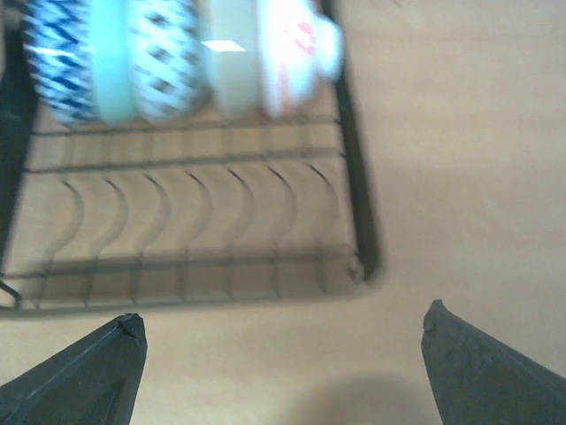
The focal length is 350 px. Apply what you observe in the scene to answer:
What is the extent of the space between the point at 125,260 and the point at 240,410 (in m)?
0.15

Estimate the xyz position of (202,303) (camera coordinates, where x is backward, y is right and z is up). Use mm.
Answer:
(-281, -63, -75)

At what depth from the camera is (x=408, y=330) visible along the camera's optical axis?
276 millimetres

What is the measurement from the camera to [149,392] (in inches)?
10.10

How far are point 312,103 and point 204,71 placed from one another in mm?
116

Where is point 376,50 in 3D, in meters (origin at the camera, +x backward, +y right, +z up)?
(-0.390, 0.108, 0.179)

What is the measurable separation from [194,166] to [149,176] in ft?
0.14

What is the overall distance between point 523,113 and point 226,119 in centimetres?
30.9

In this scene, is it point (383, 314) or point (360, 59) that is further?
point (360, 59)

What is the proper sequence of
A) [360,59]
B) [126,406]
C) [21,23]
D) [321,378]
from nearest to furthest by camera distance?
[126,406]
[321,378]
[21,23]
[360,59]

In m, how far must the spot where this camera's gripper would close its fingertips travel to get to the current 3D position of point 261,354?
0.19

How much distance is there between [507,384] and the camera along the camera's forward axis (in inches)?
2.39

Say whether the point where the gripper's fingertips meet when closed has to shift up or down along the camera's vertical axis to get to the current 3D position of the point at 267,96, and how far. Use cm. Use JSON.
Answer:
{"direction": "up", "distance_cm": 12.4}

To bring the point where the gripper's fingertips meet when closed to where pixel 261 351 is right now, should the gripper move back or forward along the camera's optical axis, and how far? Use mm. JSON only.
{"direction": "forward", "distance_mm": 173}

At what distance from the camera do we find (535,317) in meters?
0.28

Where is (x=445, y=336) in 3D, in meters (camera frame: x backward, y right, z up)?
(-0.082, 0.039, -0.030)

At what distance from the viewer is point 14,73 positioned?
285 millimetres

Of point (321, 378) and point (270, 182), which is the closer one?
point (321, 378)

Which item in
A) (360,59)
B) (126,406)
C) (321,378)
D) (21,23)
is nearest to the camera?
(126,406)

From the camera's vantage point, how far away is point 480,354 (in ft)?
0.22

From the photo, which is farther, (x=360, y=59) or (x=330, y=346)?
(x=360, y=59)

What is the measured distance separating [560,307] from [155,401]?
0.33 meters

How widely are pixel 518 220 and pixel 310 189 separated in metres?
0.19

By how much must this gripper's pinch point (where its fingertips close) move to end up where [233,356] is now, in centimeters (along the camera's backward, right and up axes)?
(-17.2, -3.7, -7.9)

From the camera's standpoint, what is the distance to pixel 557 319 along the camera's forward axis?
0.28 m

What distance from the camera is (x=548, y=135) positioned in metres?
0.35

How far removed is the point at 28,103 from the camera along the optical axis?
0.968ft
